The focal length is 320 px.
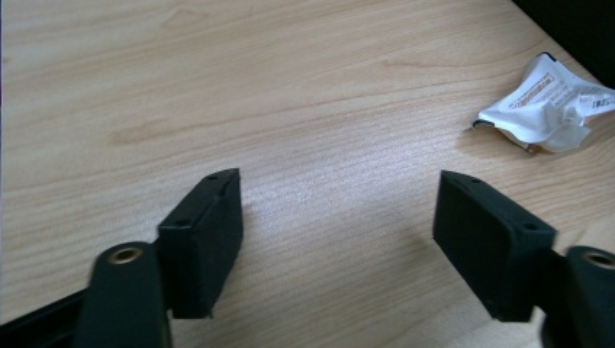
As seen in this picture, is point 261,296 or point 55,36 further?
point 55,36

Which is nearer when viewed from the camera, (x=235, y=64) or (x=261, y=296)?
(x=261, y=296)

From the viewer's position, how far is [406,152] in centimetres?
12.1

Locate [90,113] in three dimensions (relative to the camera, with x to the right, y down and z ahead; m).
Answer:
(-0.083, -0.023, 0.120)

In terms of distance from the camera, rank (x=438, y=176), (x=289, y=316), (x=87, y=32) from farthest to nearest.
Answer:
(x=87, y=32) > (x=438, y=176) > (x=289, y=316)

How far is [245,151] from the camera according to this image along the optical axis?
0.383ft

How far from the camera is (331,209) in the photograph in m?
0.109

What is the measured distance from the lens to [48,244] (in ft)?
0.323

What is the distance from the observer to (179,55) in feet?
0.444

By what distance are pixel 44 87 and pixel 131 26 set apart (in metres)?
0.044

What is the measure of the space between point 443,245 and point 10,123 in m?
0.156

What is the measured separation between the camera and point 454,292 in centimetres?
9.9

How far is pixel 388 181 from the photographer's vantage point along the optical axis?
0.115m

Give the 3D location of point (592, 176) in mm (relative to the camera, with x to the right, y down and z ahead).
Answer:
(111, 1, 122)

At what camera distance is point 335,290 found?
0.320 ft

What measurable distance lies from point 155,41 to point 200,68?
0.087ft

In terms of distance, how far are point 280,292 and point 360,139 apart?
63 mm

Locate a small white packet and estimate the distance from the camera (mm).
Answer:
(543, 108), 116 mm
